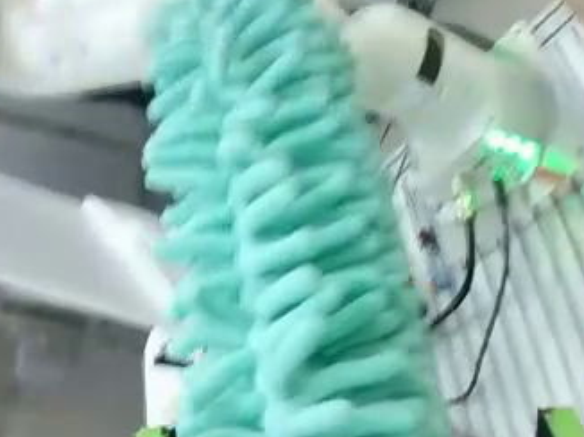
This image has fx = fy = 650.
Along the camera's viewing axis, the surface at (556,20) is 74.0 centimetres out.
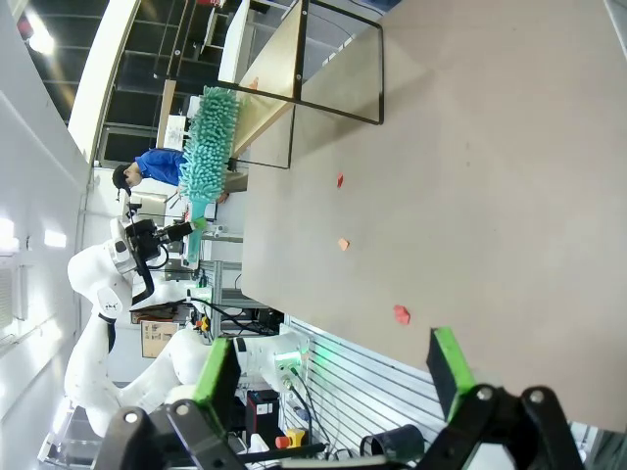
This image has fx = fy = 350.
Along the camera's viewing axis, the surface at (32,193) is 269.4 centimetres out.
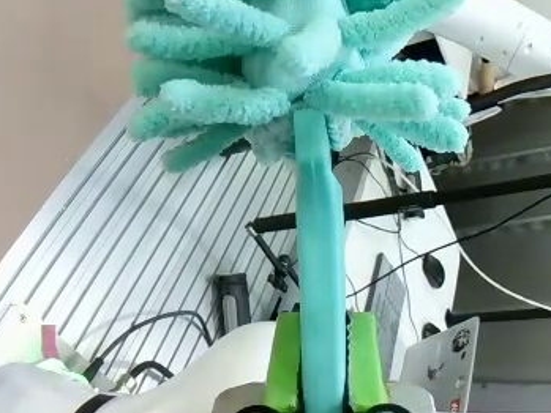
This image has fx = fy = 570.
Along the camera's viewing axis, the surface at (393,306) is 118.3 centimetres out.
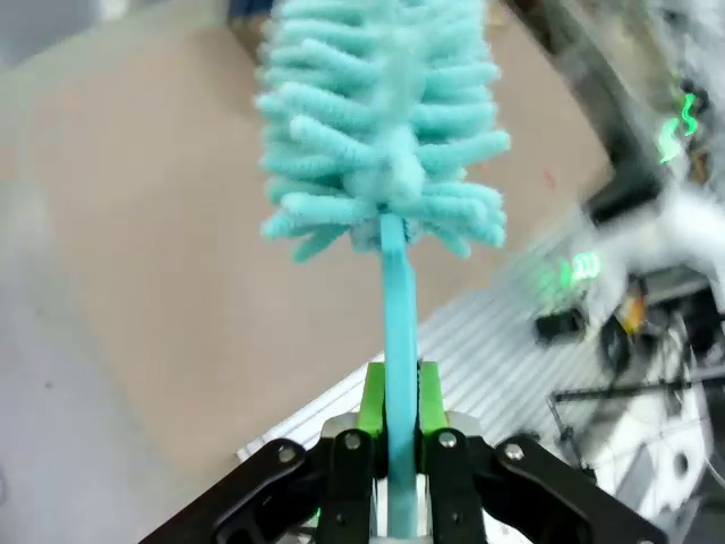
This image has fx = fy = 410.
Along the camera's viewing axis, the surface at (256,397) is 48.5 centimetres out.
